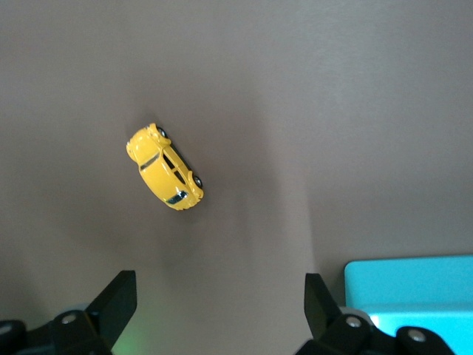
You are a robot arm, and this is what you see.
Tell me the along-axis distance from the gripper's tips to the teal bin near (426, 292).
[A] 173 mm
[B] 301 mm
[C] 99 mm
C
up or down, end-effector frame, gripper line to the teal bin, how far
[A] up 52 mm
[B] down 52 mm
B
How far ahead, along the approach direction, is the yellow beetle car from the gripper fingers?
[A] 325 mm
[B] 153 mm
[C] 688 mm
B
